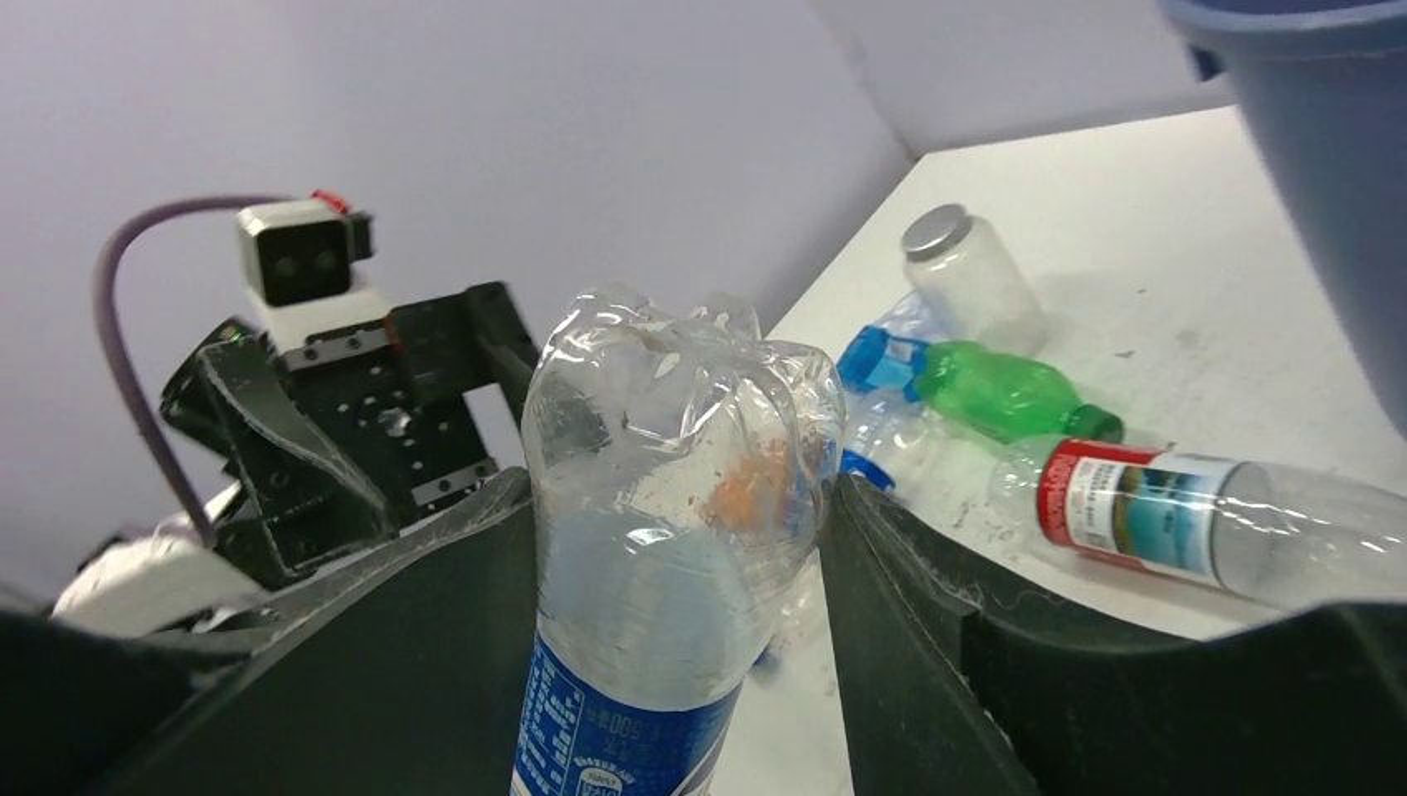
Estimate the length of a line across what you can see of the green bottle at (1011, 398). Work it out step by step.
True span ≈ 15.0 cm
Edges: (922, 371), (1122, 433)
Apparent span = √((1122 - 922)² + (433 - 371)²) = 209 px
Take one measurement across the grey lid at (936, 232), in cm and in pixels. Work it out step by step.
True span ≈ 5.2 cm
Edges: (905, 253), (967, 212)
Apparent span = √((967 - 905)² + (253 - 212)²) = 74 px
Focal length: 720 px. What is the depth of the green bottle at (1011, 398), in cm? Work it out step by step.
Depth = focal length · true span / apparent span = 720 · 15.0 / 209 = 51.7 cm
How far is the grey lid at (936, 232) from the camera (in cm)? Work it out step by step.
Depth = focal length · true span / apparent span = 720 · 5.2 / 74 = 50.6 cm
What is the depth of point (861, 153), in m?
0.952
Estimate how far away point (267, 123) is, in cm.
67.3
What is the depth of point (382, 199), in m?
0.727
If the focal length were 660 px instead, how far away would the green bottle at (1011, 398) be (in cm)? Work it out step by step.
Depth = focal length · true span / apparent span = 660 · 15.0 / 209 = 47.4 cm
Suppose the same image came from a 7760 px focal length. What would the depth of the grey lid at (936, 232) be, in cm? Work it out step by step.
Depth = focal length · true span / apparent span = 7760 · 5.2 / 74 = 545.3 cm
